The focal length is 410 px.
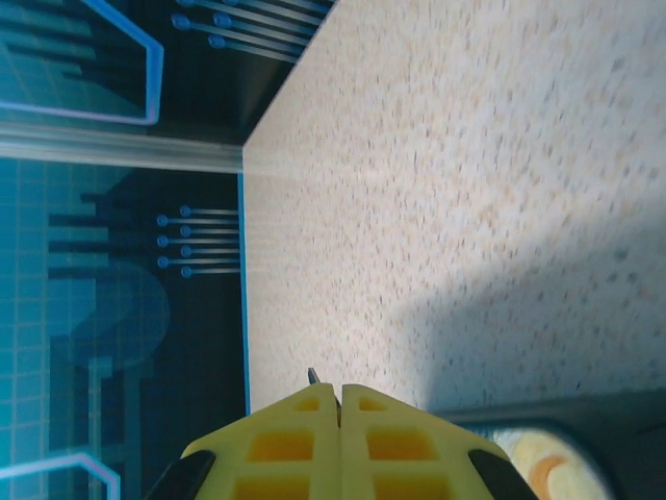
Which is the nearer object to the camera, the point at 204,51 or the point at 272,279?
the point at 204,51

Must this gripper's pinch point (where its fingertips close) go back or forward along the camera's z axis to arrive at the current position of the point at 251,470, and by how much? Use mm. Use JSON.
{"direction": "back", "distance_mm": 33}

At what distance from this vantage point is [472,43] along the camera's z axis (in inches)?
8.45

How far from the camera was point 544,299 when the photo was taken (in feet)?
0.58

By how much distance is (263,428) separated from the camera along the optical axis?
72mm

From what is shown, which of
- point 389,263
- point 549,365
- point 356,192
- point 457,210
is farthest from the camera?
point 356,192

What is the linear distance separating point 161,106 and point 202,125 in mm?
78

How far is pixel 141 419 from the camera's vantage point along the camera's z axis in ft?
2.21

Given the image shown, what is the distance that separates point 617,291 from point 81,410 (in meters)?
0.74

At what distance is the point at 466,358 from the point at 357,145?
190mm

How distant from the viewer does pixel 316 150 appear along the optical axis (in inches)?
16.08

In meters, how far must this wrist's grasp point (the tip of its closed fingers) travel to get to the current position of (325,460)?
0.03

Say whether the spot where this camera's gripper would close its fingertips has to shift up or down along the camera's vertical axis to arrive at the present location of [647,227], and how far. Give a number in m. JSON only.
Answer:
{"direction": "up", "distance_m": 0.044}

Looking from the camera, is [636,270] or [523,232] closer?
[636,270]

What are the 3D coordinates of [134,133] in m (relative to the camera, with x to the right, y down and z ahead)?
(-0.333, -0.201, 0.675)

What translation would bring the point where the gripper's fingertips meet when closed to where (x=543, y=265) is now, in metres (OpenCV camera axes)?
(0.090, -0.030, 0.084)

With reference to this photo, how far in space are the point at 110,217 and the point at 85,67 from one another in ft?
0.89

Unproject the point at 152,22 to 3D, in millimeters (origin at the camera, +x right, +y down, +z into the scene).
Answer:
(-186, -237, 413)

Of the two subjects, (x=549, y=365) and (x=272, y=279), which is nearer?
(x=549, y=365)

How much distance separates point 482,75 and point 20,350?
73.0cm

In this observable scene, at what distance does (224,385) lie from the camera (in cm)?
73.5

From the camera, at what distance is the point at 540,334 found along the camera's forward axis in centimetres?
17.9

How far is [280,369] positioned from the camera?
0.52 metres

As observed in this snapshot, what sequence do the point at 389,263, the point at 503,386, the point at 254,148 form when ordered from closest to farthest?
the point at 503,386, the point at 389,263, the point at 254,148

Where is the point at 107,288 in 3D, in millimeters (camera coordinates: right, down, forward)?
(-378, 56, 674)

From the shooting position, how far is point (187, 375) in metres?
0.71

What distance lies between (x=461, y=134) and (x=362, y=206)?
0.11 meters
